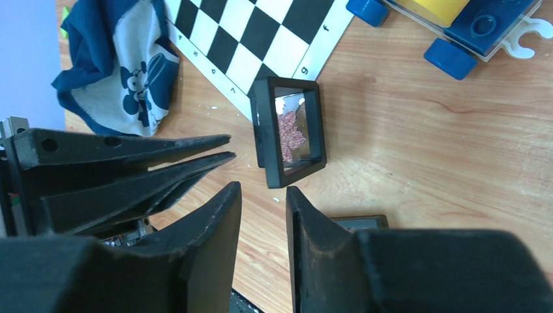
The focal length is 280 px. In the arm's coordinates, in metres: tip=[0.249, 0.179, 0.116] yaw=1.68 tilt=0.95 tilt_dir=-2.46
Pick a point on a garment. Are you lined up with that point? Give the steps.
Garment: pixel (114, 88)
Going straight down, the gripper lands at: (343, 163)
Error right in the image ≈ -0.291 m
Error up in the image ≈ 0.079 m
Image right, in the arm's axes = (cos(yaw), sin(yaw)) = (cos(1.68), sin(1.68)) = (-0.109, 0.994)
Image up, in the arm's axes = (-sin(yaw), cos(yaw)) = (-0.994, -0.109)
Move = error right × image right + error up × image up = -0.291 × (-0.109, 0.994) + 0.079 × (-0.994, -0.109) = (-0.047, -0.298) m
Goal = tip + move = (0.249, 0.179) + (-0.047, -0.298) = (0.202, -0.119) m
Length of the move = √((-0.047)² + (-0.298)²) = 0.302 m
Lined up (within 0.02 m)? 0.302 ≥ 0.02, so no
